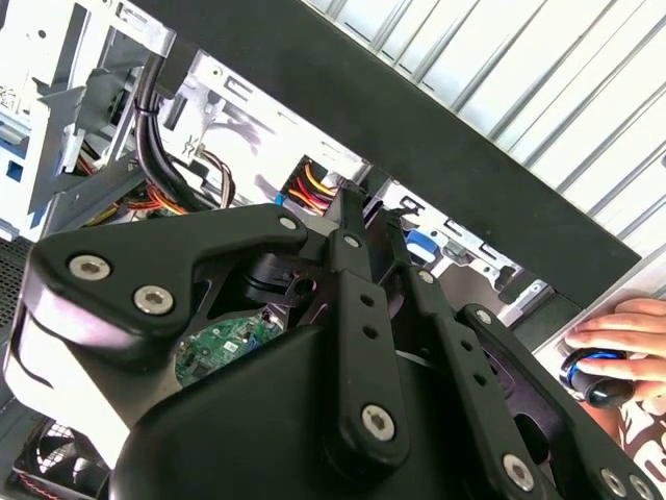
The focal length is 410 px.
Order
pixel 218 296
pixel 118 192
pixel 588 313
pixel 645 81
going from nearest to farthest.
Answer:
pixel 218 296 → pixel 118 192 → pixel 645 81 → pixel 588 313

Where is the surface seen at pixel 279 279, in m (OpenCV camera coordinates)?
(-0.015, 0.009, 0.115)

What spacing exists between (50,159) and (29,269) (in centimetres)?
13.6

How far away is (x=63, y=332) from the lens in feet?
0.219

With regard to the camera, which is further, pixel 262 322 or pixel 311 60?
pixel 262 322

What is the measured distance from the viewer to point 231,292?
11.1 cm

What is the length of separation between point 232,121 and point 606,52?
0.294 m

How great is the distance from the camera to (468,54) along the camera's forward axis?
1.018ft

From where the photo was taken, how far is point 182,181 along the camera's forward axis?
0.268 m

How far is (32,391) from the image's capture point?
0.079 meters

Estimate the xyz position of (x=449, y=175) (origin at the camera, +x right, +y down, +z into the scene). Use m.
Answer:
(0.050, -0.031, 0.177)

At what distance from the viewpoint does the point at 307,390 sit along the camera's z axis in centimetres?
7.2

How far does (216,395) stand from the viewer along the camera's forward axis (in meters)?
0.064

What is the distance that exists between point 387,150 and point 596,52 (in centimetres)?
24.3

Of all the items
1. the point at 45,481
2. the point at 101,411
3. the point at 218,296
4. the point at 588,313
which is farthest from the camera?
the point at 588,313

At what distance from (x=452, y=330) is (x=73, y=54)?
189 mm

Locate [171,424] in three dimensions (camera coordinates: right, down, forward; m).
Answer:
(-0.022, 0.024, 0.057)

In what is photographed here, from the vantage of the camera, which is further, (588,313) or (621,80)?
(588,313)

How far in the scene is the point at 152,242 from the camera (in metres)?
0.082

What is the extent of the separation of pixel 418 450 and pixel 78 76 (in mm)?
197

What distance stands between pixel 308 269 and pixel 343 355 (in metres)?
0.045

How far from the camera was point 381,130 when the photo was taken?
0.170 m
